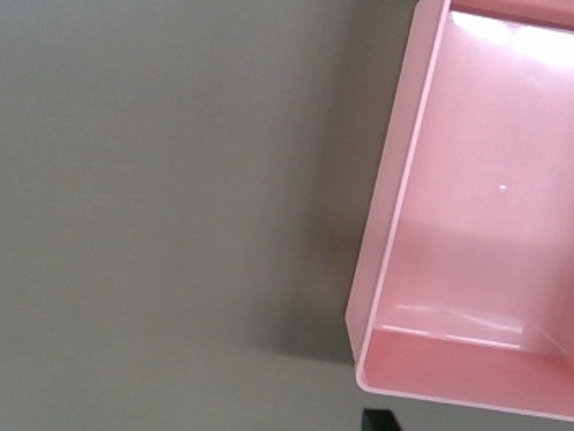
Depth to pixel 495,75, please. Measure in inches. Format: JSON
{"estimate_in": 21.7}
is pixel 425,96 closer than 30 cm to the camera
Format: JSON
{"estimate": false}
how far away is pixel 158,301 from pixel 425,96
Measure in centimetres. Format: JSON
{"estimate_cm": 29.8}
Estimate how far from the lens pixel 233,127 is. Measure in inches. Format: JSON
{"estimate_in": 21.2}
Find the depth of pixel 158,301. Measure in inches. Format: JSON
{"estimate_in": 22.7}
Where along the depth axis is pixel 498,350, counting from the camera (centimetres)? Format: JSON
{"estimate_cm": 61.7}
